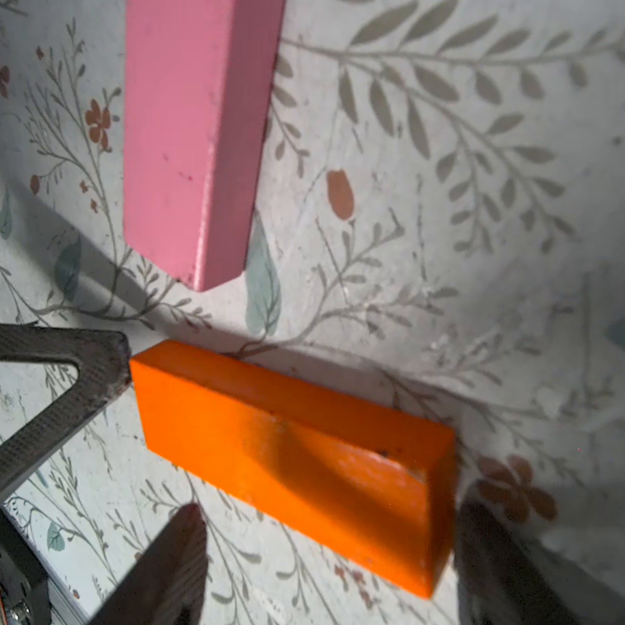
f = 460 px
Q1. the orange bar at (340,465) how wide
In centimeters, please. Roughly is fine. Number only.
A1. 3

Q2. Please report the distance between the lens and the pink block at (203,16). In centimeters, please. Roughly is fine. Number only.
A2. 8

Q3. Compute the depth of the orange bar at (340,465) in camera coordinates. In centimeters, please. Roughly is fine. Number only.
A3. 9

